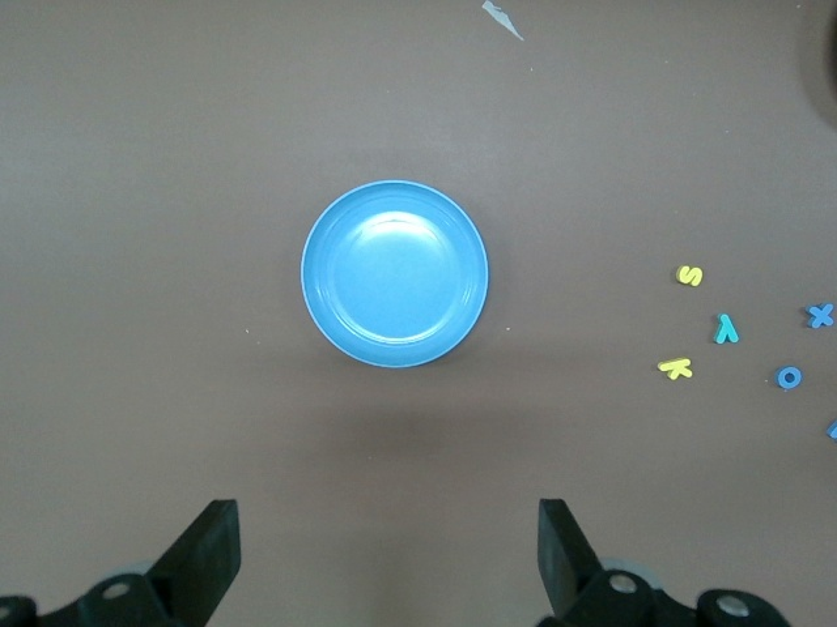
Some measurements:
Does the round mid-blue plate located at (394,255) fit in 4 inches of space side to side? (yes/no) no
